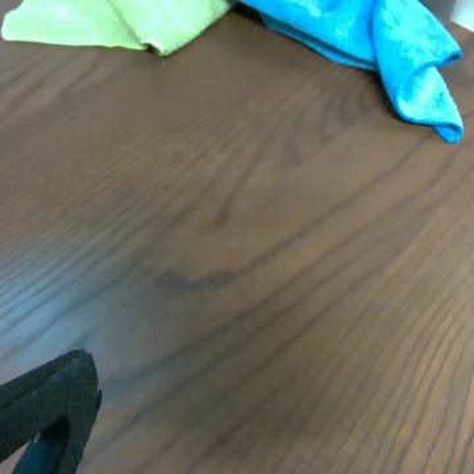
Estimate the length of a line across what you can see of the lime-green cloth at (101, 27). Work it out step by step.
True size ≈ 17.5 cm
Edges: (1, 27), (206, 27)
Size in pixels = 206 - 1 = 205 px
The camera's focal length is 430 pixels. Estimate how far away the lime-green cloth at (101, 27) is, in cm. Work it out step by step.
Depth = focal length · true size / size in pixels = 430 · 17.5 / 205 = 36.7 cm
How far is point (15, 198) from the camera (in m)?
0.274
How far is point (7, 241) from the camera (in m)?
0.256
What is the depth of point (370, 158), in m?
0.324
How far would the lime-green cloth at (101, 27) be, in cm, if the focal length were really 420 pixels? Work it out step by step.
Depth = focal length · true size / size in pixels = 420 · 17.5 / 205 = 35.9 cm
